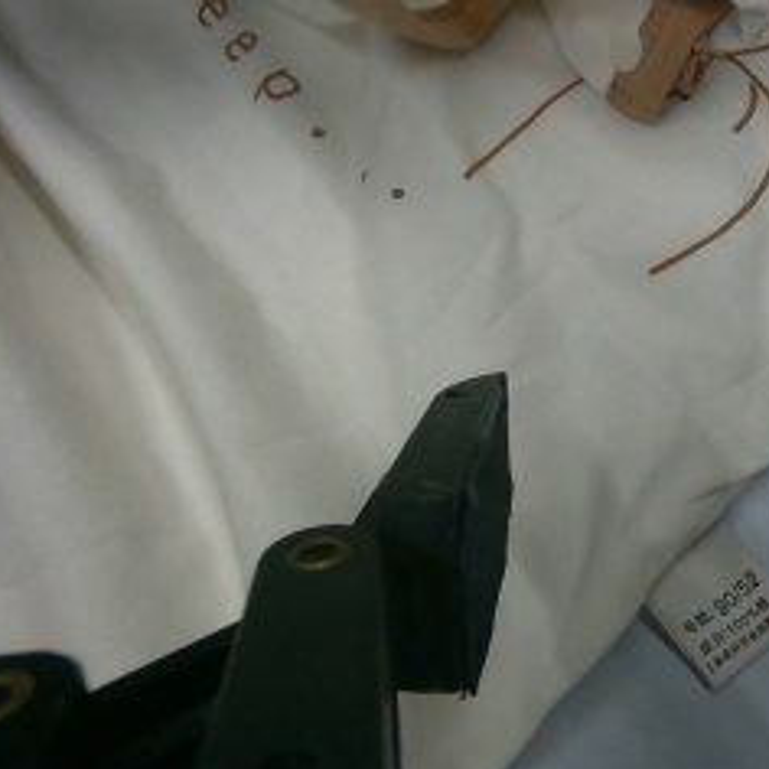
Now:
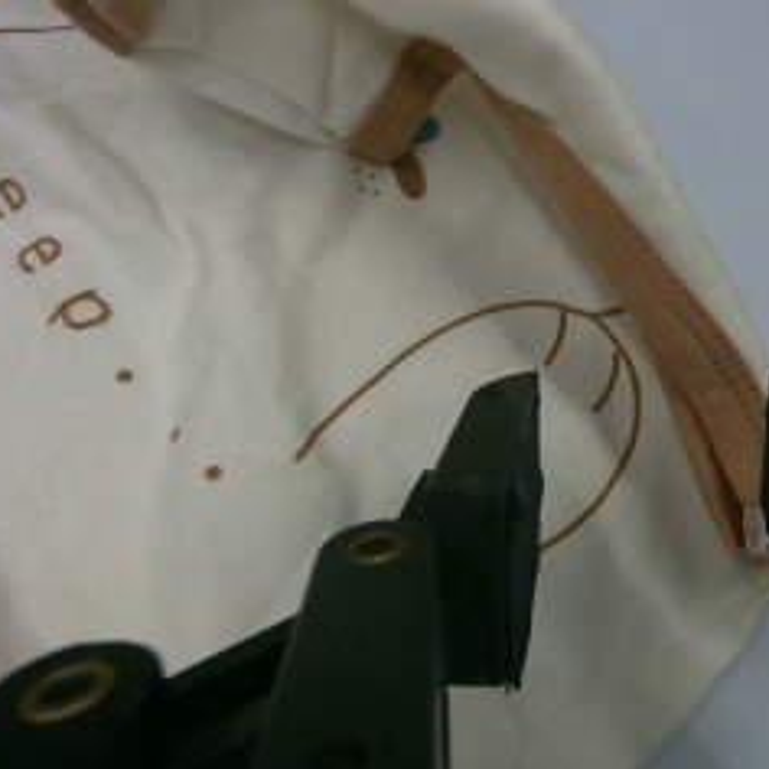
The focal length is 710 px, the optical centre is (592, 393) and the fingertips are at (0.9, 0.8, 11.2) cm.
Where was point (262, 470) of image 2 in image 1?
[438, 187]
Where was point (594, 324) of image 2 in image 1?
[729, 65]
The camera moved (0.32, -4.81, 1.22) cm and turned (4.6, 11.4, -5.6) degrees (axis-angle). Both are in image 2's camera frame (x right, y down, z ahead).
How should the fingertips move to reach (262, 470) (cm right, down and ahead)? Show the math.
In image 1: (438, 187)
Lens distortion: small
Without the rotation = (438, 187) rotated by (-4.6, -11.4, 5.6) degrees = (306, 215)
Disparity in y = 215 - 470 = -255 px
Pixels from centre = 215 - 393 = -178 px
Depth = (focal length * move down - pixels from centre * move ahead) / disparity = (710 * (-4.81) - (-178) * 1.22) / (-255) = (-3415.1 - (-217.16)) / (-255) = -3197.94 / (-255) = 12.5 cm
Right of the camera = (x - centre x) * depth / focal length = (262 - 592) * 12.5 / 710 = -5.8 cm
Down from the camera = (y - centre y) * depth / focal length = (470 - 393) * 12.5 / 710 = 1.4 cm
From the fingertips = (right, down, depth) - fingertips = (-5.8, 1.4, 12.5) - (0.9, 0.8, 11.2) = (-6.7, 0.6, 1.3) cm
Between the fingers? no
